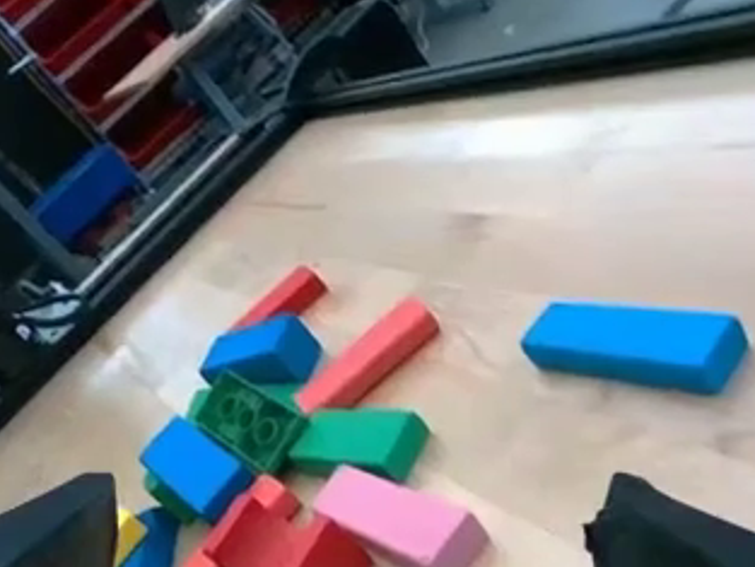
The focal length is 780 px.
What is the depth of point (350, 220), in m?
0.53
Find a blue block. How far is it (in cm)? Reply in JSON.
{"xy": [635, 343], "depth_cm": 26.5}
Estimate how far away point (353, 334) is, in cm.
42.2
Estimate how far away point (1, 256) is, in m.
2.91
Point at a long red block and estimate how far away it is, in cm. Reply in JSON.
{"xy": [406, 329], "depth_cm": 36.9}
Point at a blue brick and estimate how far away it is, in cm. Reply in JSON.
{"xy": [271, 351], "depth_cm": 40.4}
